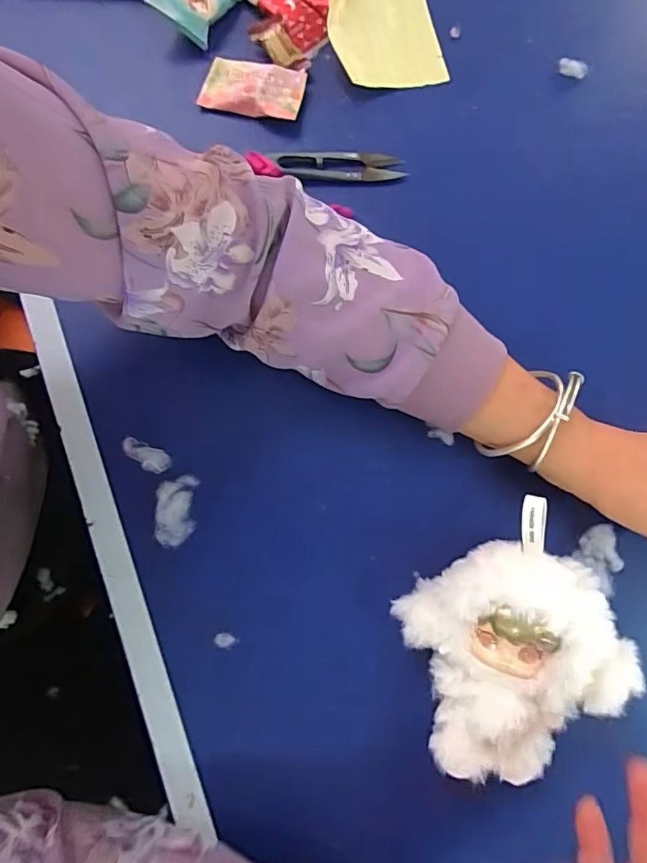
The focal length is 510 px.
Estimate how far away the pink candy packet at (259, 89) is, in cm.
38.7
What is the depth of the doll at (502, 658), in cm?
28.7
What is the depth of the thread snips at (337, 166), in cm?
38.7
